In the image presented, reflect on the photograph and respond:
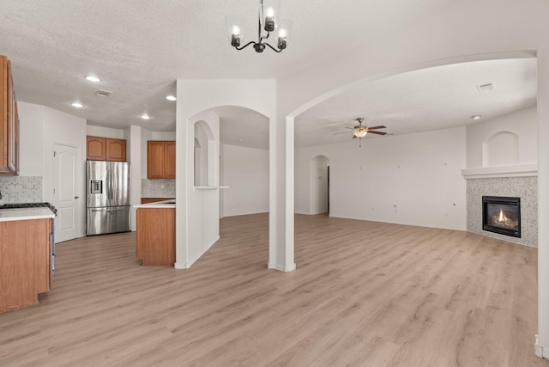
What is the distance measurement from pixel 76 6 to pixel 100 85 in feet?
6.78

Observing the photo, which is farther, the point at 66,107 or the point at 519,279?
the point at 66,107

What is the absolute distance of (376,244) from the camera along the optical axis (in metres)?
5.30

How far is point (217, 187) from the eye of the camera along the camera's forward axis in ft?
16.6

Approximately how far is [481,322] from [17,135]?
6590 mm

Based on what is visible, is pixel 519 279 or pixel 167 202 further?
pixel 167 202

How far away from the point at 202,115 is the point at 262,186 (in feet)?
23.6

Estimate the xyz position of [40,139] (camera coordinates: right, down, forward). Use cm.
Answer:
(-470, -88, 516)

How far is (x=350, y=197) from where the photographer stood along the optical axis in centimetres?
933

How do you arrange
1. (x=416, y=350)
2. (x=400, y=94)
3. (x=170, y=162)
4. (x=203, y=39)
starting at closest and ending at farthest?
(x=416, y=350), (x=203, y=39), (x=400, y=94), (x=170, y=162)

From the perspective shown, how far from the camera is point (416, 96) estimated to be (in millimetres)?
4586

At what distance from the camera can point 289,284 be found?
3.17 meters

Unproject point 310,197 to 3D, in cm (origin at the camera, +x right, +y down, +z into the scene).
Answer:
(149, 56, 1048)

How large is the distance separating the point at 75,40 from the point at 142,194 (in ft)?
16.8

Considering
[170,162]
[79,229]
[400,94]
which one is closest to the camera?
[400,94]

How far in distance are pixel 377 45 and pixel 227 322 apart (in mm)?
3176

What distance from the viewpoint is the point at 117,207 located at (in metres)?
6.52

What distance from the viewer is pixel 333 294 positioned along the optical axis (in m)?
2.91

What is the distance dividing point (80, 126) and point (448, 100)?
7.93 metres

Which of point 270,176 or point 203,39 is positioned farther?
point 270,176

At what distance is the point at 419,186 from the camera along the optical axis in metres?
7.71

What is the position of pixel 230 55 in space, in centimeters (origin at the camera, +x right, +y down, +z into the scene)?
(-54, -155, 312)

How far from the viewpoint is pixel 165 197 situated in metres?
7.38
